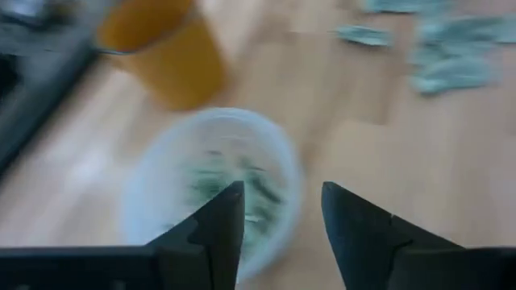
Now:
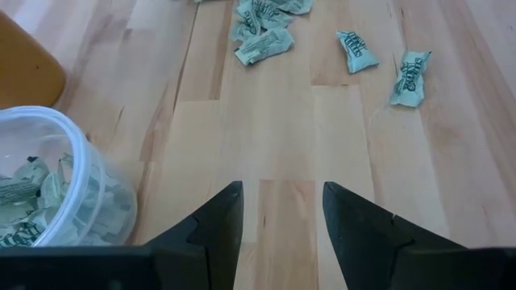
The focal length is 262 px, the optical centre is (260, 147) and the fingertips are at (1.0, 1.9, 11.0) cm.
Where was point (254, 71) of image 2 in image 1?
[436, 101]
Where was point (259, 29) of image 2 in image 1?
[449, 54]
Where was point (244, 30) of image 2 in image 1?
[429, 53]
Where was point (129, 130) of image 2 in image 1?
[284, 138]
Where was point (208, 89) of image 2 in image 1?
[376, 111]
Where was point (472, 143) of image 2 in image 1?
out of view
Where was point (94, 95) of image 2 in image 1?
[252, 95]
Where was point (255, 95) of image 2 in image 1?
[435, 130]
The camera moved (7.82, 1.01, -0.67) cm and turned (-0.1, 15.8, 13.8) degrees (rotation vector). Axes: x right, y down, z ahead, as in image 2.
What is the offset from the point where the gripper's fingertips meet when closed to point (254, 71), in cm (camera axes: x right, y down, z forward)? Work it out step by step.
Match in image 1: (436, 101)
Lens distortion: small
With the camera's turn undone = (436, 101) rotated by (0.1, -15.8, -13.8) degrees = (333, 78)
Disparity in x = 333 - 254 = 79 px
Pixels from centre = 333 - 260 = 73 px
Depth = (focal length * move right - pixels from centre * move ahead) / disparity = (262 * 7.82 - 73 * (-0.67)) / 79 = (2048.84 - (-48.91)) / 79 = 2097.75 / 79 = 26.6 cm
Right of the camera = (x - centre x) * depth / focal length = (254 - 260) * 26.6 / 262 = -0.6 cm
Down from the camera = (y - centre y) * depth / focal length = (71 - 147) * 26.6 / 262 = -7.7 cm
From the fingertips = (right, down, depth) - fingertips = (-0.6, -7.7, 26.6) - (1.0, 1.9, 11.0) = (-1.6, -9.6, 15.6) cm
If I closed now, would that point be between the fingertips? no
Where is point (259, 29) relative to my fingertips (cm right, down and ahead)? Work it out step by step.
Match in image 1: (449, 54)
Lens distortion: small
With the camera's turn undone = (449, 54) rotated by (0.1, -15.8, -13.8) degrees = (333, 36)
Disparity in x = 333 - 259 = 74 px
Pixels from centre = 333 - 260 = 73 px
Depth = (focal length * move right - pixels from centre * move ahead) / disparity = (262 * 7.82 - 73 * (-0.67)) / 74 = (2048.84 - (-48.91)) / 74 = 2097.75 / 74 = 28.3 cm
Right of the camera = (x - centre x) * depth / focal length = (259 - 260) * 28.3 / 262 = -0.1 cm
Down from the camera = (y - centre y) * depth / focal length = (29 - 147) * 28.3 / 262 = -12.7 cm
From the fingertips = (right, down, depth) - fingertips = (-0.1, -12.7, 28.3) - (1.0, 1.9, 11.0) = (-1.1, -14.6, 17.3) cm
If I closed now, would that point be between the fingertips? no
